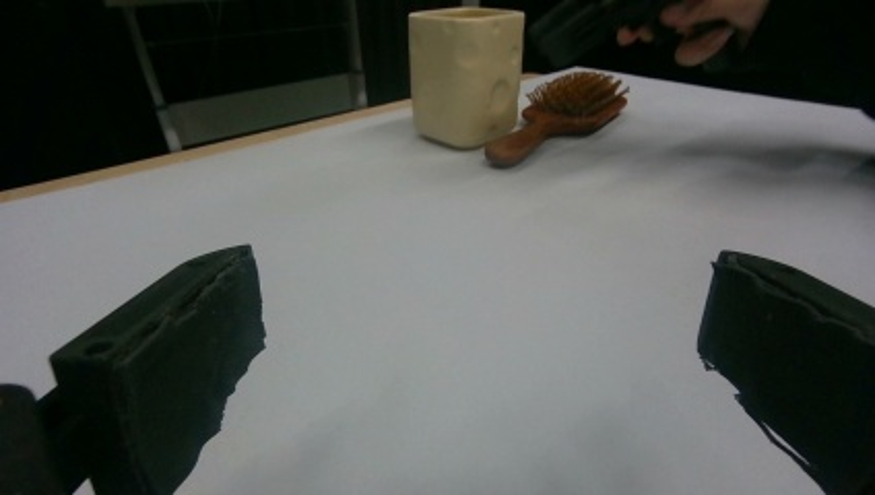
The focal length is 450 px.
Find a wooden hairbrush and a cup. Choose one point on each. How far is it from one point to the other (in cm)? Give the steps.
Wooden hairbrush: pixel (578, 102), depth ≈ 44.9 cm
Cup: pixel (465, 38), depth ≈ 35.8 cm
Offset in the image plane ≈ 12.2 cm
Depth offset = 44.9 - 35.8 = 9.1 cm
Distance = sqrt(offset in the image plane^2 + depth offset^2) = sqrt(12.2^2 + 9.1^2) = 15.2 cm
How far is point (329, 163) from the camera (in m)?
0.398
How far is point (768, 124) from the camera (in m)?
0.464
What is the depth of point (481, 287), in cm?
24.1
